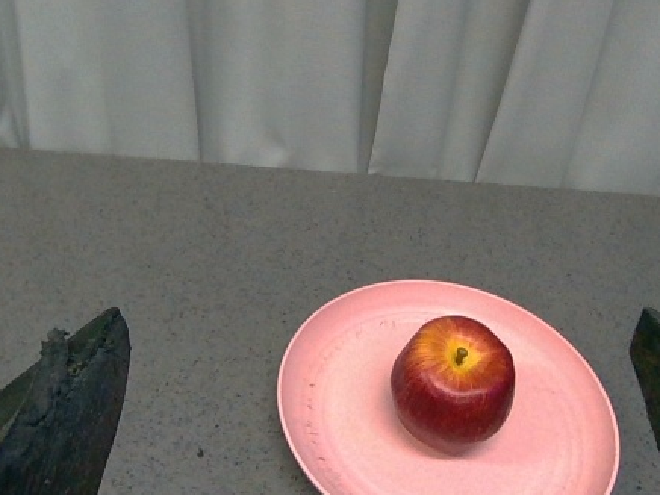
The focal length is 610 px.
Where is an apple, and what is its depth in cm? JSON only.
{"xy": [451, 376], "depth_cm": 36.9}
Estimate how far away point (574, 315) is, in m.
0.531
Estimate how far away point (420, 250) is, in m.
0.598
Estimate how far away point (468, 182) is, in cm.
72.0
